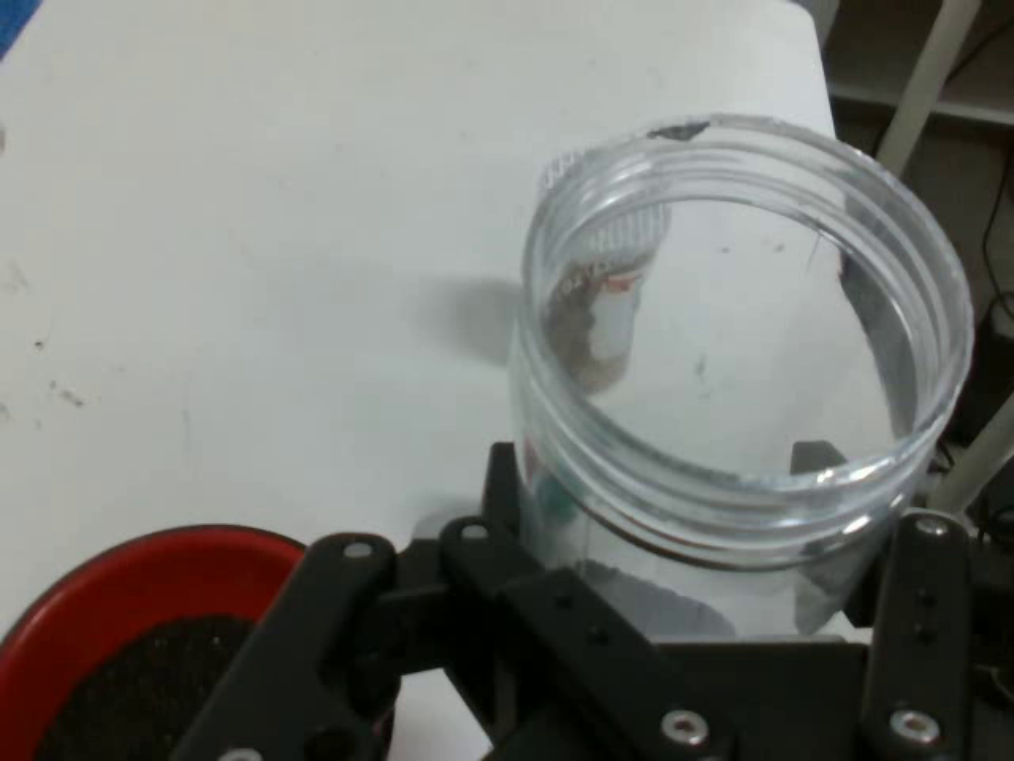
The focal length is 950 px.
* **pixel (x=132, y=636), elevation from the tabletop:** 2.4cm
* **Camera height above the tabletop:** 43.6cm
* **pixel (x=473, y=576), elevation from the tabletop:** 31.4cm
